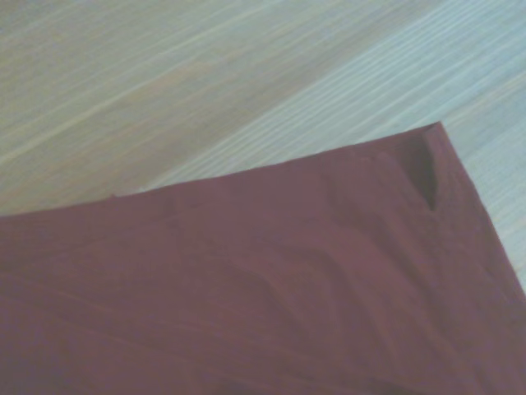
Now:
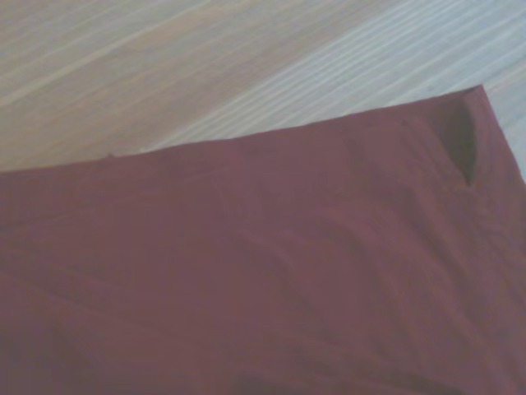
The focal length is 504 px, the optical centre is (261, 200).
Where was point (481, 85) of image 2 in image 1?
[439, 122]
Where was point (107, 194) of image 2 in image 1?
[110, 230]
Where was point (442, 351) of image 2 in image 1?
[413, 362]
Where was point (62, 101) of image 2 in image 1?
[68, 150]
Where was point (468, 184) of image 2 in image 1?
[432, 210]
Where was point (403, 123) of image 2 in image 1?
[372, 158]
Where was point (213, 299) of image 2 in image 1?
[205, 321]
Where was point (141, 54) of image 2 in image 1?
[138, 106]
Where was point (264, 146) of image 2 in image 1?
[248, 182]
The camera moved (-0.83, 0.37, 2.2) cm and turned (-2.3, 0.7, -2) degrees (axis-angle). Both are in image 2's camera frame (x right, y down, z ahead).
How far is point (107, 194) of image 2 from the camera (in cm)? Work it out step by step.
Same point in image 1: (110, 230)
Lens distortion: small
Without the rotation = (110, 230) rotated by (2.3, -0.7, 2) degrees = (103, 204)
Disparity in y = 204 − 194 = 10 px
Pixels from centre = 204 − 200 = 4 px
Depth = (focal length × move down − pixels from centre × move ahead) / disparity = (504 × 0.37 − 4 × 2.2) / 10 = (186.48 − 8.8) / 10 = 177.68 / 10 = 17.8 cm
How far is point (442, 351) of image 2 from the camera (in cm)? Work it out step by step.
Same point in image 1: (413, 362)
Lens distortion: small
Without the rotation = (413, 362) rotated by (2.3, -0.7, 2) degrees = (399, 344)
Disparity in x = 399 − 442 = -43 px
Pixels from centre = 399 − 261 = 138 px
Depth = (focal length × move right − pixels from centre × move ahead) / disparity = (504 × (-0.83) − 138 × 2.2) / (-43) = (-418.32 − 303.6) / (-43) = -721.92 / (-43) = 16.8 cm
